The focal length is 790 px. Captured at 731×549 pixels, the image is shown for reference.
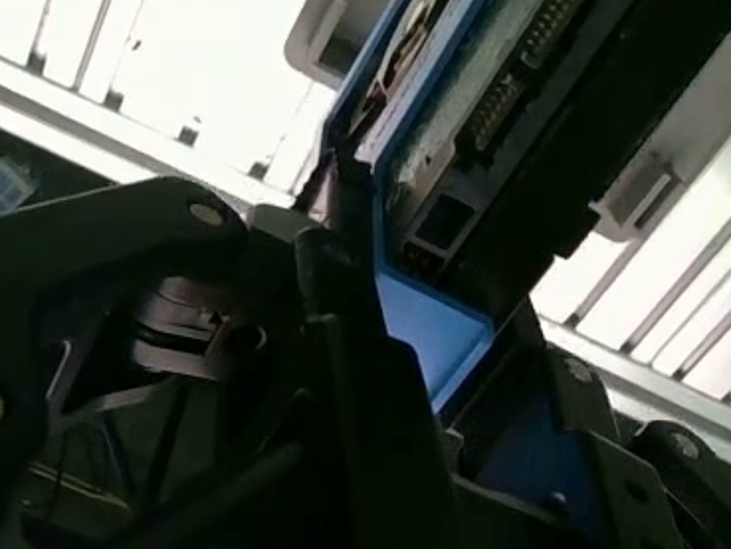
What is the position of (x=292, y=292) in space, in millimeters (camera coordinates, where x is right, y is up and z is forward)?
(-10, -3, 110)

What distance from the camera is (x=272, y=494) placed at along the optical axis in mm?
78

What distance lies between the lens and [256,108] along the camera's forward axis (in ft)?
1.295

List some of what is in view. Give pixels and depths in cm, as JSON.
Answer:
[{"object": "disk", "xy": [563, 36], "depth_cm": 10.5}]

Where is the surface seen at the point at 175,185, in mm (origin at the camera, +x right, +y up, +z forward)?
(-27, 12, 110)

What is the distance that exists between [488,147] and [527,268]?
0.019 meters

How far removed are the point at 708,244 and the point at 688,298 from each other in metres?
0.034

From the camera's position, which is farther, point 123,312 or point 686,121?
point 686,121

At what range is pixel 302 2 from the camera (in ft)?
1.211

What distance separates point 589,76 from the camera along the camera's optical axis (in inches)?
4.05

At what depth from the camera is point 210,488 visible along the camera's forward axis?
0.248ft

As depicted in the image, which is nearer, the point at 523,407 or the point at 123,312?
the point at 123,312

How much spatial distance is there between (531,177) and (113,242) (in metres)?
0.057

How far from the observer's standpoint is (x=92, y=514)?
1534 millimetres

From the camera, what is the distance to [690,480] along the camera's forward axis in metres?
0.110

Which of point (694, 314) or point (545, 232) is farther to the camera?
point (694, 314)

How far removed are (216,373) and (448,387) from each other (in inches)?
1.55

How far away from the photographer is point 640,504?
9.1 centimetres
